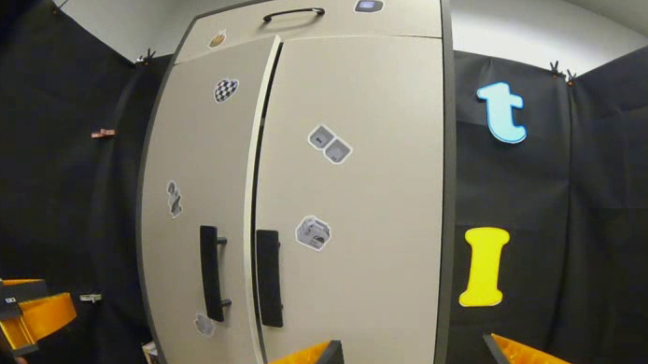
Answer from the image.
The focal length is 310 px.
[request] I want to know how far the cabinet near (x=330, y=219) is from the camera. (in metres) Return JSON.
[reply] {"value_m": 0.367}
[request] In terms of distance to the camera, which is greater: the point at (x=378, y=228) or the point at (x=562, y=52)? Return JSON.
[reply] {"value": "point at (x=562, y=52)"}
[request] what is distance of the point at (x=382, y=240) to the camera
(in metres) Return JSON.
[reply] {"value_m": 0.356}
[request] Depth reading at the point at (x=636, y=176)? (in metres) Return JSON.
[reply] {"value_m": 0.563}
